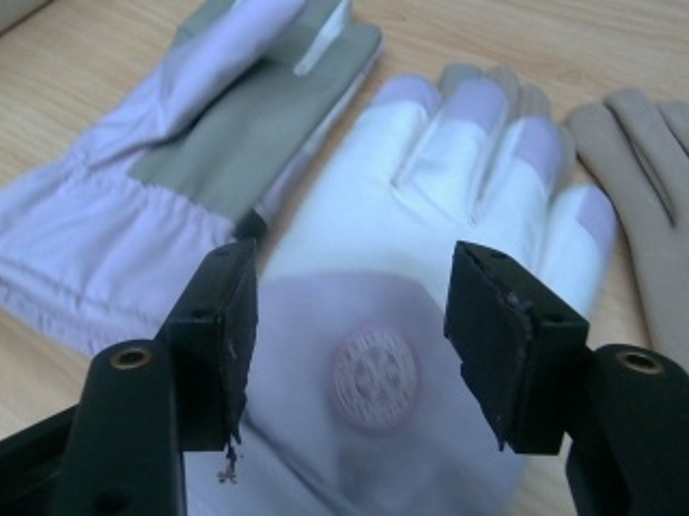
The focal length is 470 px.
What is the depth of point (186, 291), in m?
0.08
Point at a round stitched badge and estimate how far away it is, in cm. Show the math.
Location: (375, 370)
Opposite edges: (374, 330), (374, 428)
Span in pixels = 428 - 330 = 98 px
Physical span ~ 2.9 cm
Distance = focal length * physical span / span in pixels = 470 * 2.9 / 98 = 13.9 cm
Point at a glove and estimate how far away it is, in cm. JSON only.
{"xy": [85, 244], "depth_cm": 17.2}
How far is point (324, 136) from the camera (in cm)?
23.3
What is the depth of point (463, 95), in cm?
19.6
